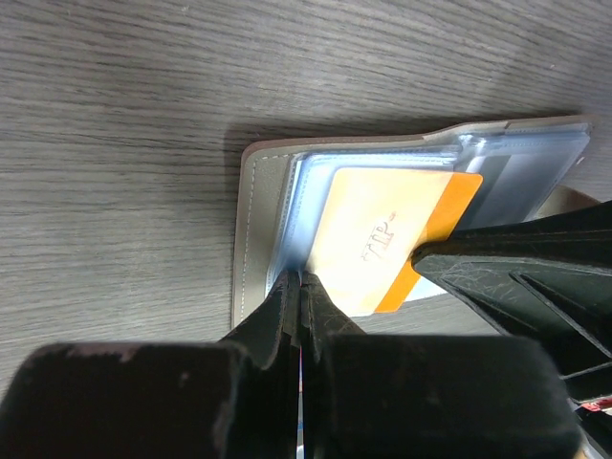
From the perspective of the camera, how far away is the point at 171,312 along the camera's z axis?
0.475 feet

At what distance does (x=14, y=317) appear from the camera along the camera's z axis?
117 millimetres

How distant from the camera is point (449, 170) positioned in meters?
0.128

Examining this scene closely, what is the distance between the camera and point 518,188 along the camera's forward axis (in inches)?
6.24

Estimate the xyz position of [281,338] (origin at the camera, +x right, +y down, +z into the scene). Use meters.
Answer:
(-0.005, 0.022, 0.079)

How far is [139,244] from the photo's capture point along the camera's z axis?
116 millimetres

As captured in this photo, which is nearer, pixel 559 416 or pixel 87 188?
pixel 559 416

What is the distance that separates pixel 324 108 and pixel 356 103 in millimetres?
10

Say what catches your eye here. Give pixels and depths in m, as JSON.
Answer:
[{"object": "orange credit card", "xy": [382, 229], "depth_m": 0.137}, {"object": "taupe card holder", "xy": [251, 229], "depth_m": 0.127}]

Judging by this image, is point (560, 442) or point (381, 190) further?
point (381, 190)

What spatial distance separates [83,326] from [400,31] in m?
0.140

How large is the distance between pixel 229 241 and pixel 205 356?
0.327ft

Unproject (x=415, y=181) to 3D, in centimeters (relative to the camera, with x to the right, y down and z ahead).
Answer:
(3.6, -1.7, 12.5)

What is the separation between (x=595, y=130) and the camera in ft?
0.570

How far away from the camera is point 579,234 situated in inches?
5.15

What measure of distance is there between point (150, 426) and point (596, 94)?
198mm

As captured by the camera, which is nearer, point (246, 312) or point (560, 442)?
point (560, 442)

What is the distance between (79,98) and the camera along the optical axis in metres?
0.082
